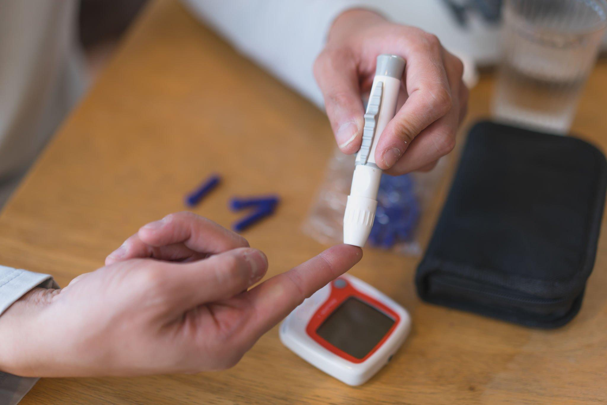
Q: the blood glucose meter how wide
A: Approx. 5.8 cm.
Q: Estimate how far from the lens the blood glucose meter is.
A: Approx. 40.6 cm.
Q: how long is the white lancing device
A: Approx. 9.8 cm.
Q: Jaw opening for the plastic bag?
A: Approx. 7.4 cm.
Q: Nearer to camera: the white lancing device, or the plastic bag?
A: The white lancing device.
